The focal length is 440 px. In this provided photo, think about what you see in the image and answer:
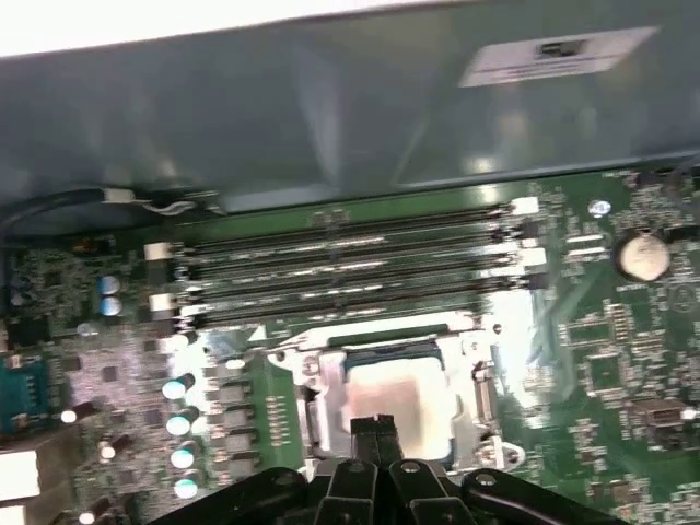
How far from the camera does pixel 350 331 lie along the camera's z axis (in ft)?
0.610

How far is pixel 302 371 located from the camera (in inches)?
7.25

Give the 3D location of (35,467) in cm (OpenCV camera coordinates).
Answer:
(-11.5, 7.4, 15.7)

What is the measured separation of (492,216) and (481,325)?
0.155 feet

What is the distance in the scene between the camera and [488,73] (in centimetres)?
8.3

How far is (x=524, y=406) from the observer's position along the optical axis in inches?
7.39

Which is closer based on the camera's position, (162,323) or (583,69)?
(583,69)

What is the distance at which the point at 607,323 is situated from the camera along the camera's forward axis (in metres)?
0.189

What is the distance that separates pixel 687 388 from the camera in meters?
0.189

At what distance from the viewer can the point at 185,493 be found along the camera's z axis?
7.02 inches

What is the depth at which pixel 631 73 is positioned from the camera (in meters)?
0.092

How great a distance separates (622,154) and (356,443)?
6.01 inches

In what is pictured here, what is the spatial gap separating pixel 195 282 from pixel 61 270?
6.1cm

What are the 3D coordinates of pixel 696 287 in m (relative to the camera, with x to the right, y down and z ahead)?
(0.154, 0.009, 0.190)

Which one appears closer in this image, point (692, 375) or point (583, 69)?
point (583, 69)

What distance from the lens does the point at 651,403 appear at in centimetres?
18.4

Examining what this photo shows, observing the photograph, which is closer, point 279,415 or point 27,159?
point 27,159

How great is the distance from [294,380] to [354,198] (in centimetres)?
8.2

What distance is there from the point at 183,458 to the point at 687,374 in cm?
22.0

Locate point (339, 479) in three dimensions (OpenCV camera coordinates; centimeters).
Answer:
(-0.2, 5.0, 10.1)

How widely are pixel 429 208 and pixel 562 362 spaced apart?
0.292ft
